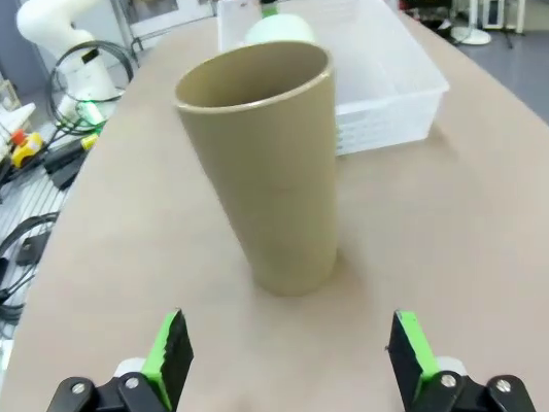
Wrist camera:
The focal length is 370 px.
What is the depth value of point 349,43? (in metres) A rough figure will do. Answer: 0.54 meters
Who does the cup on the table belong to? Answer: I can't tell from the photo who owns the cup.
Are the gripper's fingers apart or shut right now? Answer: Open, fingers apart
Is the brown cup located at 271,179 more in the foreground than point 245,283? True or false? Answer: True
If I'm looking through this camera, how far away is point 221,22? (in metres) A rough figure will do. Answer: 0.43 meters
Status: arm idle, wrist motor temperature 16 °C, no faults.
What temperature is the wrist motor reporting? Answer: 16 °C
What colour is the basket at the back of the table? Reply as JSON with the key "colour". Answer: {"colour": "white"}
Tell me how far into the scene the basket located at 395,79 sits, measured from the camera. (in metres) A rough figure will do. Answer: 0.42 meters
